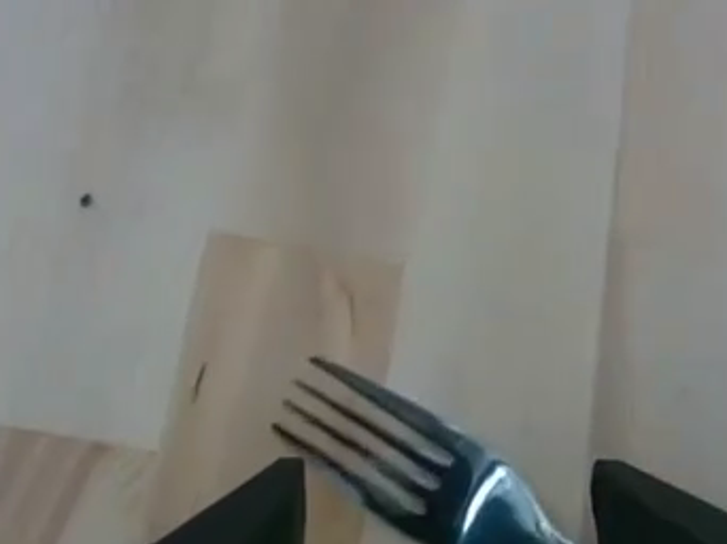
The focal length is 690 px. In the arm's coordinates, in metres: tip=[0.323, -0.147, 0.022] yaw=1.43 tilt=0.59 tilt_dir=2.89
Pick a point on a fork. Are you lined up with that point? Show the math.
Fork: pixel (470, 511)
Going straight down, the gripper lands at: (429, 497)
Gap right in the image ≈ 0.008 m
Gap up in the image ≈ -0.003 m
Image right, in the arm's axes = (cos(yaw), sin(yaw)) = (cos(1.43), sin(1.43)) = (0.140, 0.990)
Image up, in the arm's axes = (-sin(yaw), cos(yaw)) = (-0.990, 0.140)
Move = gap right × image right + gap up × image up = 0.008 × (0.140, 0.990) + (-0.003) × (-0.990, 0.140) = (0.004, 0.007) m
Goal = tip + move = (0.323, -0.147) + (0.004, 0.007) = (0.327, -0.140) m
Distance to move = √(0.004² + 0.007²) = 0.008 m
Lined up (within 0.02 m)? 0.008 < 0.02, so yes
